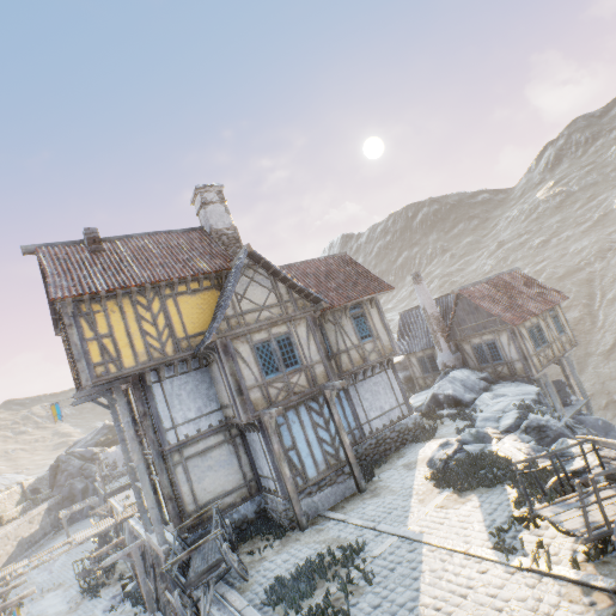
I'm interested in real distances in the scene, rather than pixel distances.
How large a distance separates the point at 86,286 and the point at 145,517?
9.36 meters

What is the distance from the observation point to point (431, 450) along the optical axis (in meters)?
15.8

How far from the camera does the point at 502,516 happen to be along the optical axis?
375 inches

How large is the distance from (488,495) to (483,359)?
46.4ft

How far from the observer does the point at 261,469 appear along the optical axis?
1476cm

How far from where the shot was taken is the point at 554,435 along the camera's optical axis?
1348 cm

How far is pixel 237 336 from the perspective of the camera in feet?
45.4

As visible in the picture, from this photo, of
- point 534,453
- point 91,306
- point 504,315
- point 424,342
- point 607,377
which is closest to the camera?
point 534,453

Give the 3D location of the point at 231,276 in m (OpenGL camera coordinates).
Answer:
(-2.98, 1.20, -14.79)

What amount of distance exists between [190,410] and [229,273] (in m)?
5.81

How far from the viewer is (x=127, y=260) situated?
601 inches

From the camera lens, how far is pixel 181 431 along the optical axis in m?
14.2

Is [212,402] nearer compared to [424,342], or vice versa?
[212,402]

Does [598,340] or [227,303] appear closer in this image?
[227,303]

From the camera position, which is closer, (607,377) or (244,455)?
(244,455)

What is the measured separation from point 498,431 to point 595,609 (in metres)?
9.01

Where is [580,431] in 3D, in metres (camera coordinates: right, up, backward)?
(10.38, -4.71, -14.70)

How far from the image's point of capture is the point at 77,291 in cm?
1297

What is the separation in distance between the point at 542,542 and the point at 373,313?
38.2ft

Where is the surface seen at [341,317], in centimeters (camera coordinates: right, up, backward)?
(151, -45, -1756)

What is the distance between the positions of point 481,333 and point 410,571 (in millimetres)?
16940

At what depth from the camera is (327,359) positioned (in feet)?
50.3

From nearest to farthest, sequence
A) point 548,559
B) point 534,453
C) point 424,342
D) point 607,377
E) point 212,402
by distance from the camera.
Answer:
1. point 548,559
2. point 534,453
3. point 212,402
4. point 424,342
5. point 607,377
